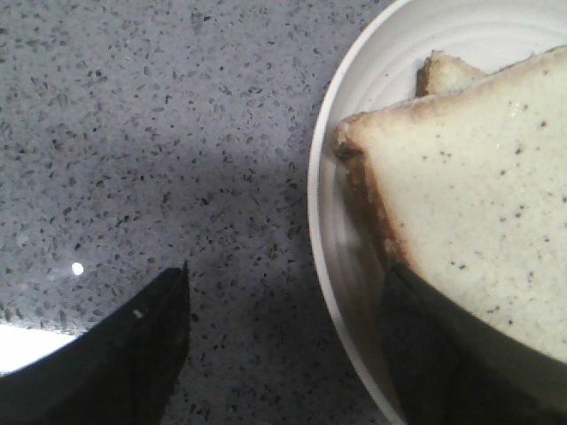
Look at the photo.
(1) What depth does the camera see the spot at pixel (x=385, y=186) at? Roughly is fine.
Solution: Around 13 cm.
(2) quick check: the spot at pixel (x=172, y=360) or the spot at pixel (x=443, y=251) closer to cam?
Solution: The spot at pixel (x=172, y=360), it seems.
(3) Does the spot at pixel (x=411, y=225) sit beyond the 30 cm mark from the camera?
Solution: No
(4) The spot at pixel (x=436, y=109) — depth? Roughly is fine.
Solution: Roughly 13 cm.
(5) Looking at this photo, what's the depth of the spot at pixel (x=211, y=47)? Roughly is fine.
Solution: Depth: 17 cm.
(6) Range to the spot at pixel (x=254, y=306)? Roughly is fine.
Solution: Depth: 15 cm.
